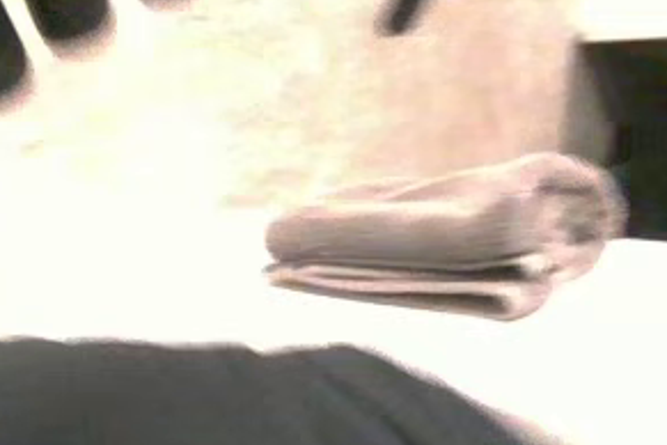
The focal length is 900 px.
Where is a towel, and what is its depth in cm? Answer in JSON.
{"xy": [480, 241], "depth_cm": 57.7}
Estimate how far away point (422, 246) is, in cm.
59.8
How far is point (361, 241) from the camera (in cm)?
62.1
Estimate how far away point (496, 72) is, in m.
1.476
